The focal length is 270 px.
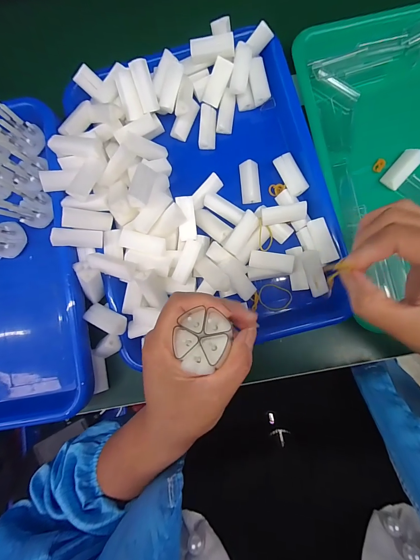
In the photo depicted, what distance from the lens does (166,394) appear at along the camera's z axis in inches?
7.44

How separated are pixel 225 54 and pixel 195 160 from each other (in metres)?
0.113

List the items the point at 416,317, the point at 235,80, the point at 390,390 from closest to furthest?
the point at 416,317, the point at 390,390, the point at 235,80

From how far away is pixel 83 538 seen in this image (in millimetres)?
240

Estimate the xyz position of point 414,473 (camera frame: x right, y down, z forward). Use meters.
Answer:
(0.131, 0.123, 0.180)

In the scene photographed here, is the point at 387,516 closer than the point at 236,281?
Yes

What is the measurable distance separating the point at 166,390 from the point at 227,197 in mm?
209

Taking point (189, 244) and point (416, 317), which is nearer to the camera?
point (416, 317)

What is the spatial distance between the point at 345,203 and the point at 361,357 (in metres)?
0.170

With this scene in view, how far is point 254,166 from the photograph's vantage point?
0.295 metres

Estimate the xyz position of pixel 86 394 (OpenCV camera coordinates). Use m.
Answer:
(-0.122, 0.112, 0.284)

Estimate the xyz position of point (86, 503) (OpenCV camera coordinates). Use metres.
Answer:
(-0.102, 0.186, 0.246)

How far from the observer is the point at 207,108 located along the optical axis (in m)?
0.294

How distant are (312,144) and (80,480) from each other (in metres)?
0.388

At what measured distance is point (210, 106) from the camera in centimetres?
29.5

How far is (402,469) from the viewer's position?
0.608 ft

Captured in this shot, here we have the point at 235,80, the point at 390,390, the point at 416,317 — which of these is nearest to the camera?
the point at 416,317

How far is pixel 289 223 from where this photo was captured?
29.6 centimetres

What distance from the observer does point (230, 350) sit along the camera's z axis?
19.2 centimetres

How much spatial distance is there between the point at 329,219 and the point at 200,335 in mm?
190

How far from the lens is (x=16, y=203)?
11.63 inches

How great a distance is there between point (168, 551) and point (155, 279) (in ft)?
0.629
